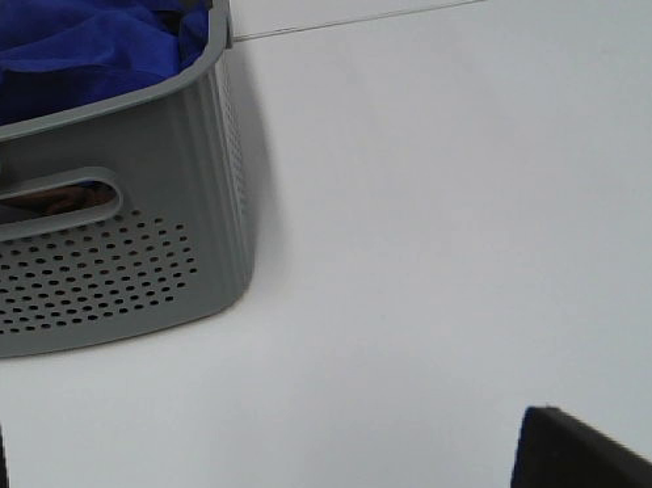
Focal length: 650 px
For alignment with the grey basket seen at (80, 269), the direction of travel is left.
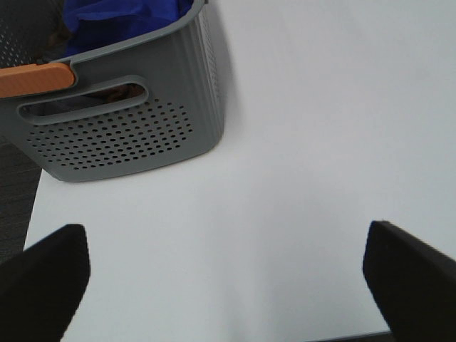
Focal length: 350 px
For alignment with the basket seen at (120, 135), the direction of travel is left.
